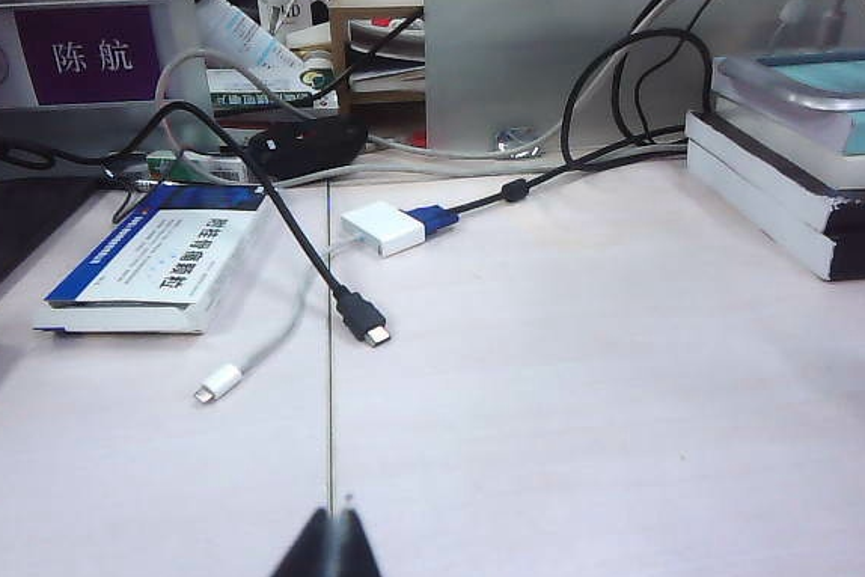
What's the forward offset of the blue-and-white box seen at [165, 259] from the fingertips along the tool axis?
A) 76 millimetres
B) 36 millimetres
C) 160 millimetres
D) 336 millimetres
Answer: D
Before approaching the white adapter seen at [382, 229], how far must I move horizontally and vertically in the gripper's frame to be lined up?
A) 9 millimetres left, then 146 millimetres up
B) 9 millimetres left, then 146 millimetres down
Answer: B
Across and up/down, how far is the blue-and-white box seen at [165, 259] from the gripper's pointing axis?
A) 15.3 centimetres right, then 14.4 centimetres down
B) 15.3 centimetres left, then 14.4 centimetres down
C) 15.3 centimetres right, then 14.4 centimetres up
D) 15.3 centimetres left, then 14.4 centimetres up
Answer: B
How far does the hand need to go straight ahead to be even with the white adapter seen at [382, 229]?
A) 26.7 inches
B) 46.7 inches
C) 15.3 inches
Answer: C
